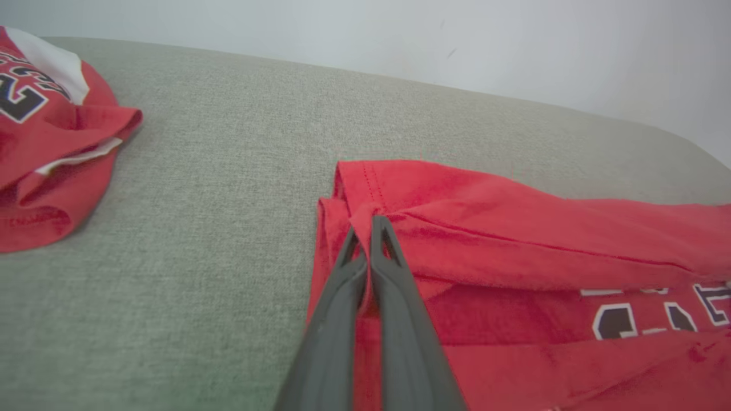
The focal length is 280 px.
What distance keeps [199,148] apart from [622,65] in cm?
74.3

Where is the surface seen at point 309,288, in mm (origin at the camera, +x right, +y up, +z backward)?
(-25, -32, -121)

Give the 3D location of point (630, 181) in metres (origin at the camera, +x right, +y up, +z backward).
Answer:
(0.257, 0.034, -0.256)

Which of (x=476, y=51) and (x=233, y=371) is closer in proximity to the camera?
(x=233, y=371)

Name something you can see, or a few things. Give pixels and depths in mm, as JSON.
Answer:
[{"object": "garment", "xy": [514, 228], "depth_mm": 138}]

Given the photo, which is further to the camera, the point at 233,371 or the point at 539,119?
the point at 539,119

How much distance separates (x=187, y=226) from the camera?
127 millimetres

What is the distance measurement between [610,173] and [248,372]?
0.339m

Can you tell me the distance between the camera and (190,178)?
14.5cm

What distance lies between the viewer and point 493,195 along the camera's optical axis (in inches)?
5.88

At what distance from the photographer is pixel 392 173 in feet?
0.518

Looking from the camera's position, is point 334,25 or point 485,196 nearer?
point 485,196

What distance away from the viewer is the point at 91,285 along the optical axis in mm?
103

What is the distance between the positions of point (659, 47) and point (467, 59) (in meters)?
0.396

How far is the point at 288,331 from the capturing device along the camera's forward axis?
10.9 centimetres

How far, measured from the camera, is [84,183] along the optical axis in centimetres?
12.2

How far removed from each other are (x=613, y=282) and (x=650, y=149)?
0.344 meters

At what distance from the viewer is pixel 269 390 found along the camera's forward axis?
0.316 feet
